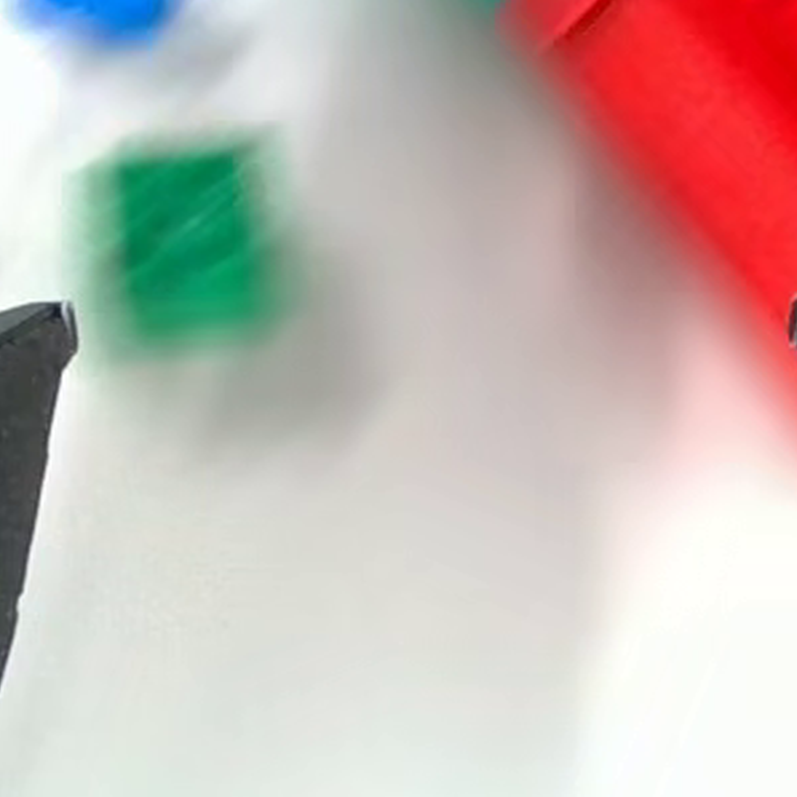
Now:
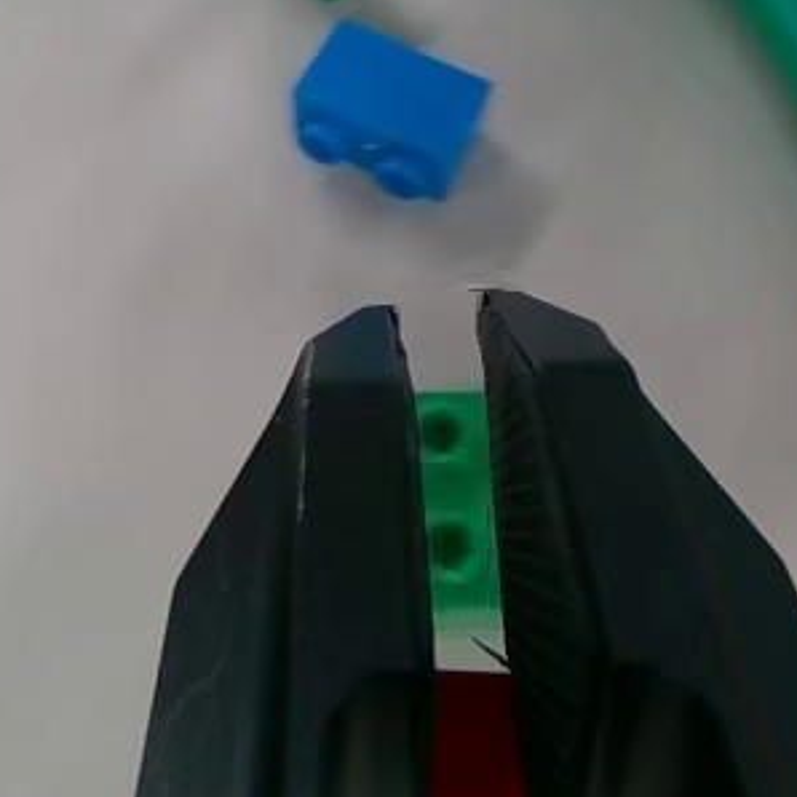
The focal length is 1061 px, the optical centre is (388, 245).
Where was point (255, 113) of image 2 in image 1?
out of view
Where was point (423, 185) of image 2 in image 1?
[125, 30]
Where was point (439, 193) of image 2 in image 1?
[139, 34]
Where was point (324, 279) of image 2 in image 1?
[50, 118]
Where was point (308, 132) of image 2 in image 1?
out of view
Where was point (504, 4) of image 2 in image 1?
out of view
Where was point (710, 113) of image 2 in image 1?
out of view
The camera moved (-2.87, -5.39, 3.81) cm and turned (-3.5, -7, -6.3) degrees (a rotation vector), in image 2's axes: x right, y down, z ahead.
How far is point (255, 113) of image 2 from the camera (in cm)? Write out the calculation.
In image 1: out of view, so can't triangulate
Depth ≈ 21.2 cm
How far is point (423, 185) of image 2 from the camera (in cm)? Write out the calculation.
In image 1: (125, 30)
Lens distortion: small
Without the rotation = (125, 30) rotated by (3.5, 7, 6.3) degrees = (284, -54)
Disparity in y = -54 - 185 = -239 px
Pixels from centre = -54 - 245 = -299 px
Depth = (focal length × move down - pixels from centre × move ahead) / disparity = (1061 × (-5.39) - (-299) × 3.81) / (-239) = (-5718.79 - (-1139.19)) / (-239) = -4579.6 / (-239) = 19.2 cm
